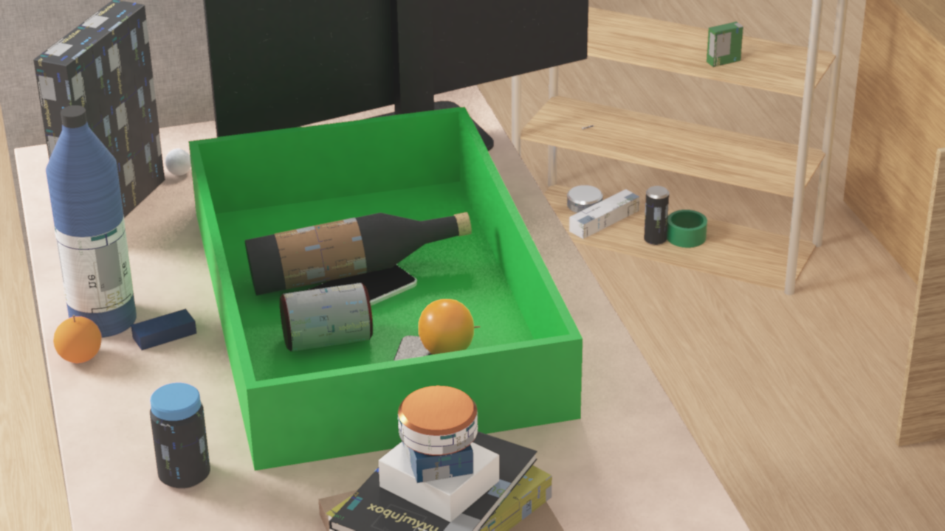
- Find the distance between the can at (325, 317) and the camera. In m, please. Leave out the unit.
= 2.35
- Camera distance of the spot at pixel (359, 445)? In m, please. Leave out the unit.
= 2.21
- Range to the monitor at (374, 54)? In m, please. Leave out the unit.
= 2.74
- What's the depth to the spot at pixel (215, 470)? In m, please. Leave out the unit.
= 2.20
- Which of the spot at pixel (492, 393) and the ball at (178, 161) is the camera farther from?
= ball at (178, 161)
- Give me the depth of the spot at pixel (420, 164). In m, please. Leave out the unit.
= 2.71
